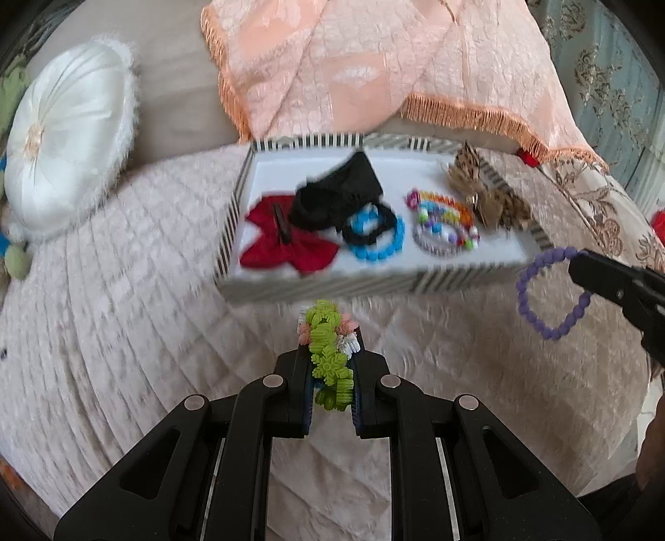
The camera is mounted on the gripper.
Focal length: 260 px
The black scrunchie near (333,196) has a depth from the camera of 204 mm.
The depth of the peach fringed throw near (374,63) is 296 mm.
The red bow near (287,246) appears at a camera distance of 210 mm.
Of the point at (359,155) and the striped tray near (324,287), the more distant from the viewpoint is the point at (359,155).
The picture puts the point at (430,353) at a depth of 172 mm.
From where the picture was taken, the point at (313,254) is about 208 mm away.
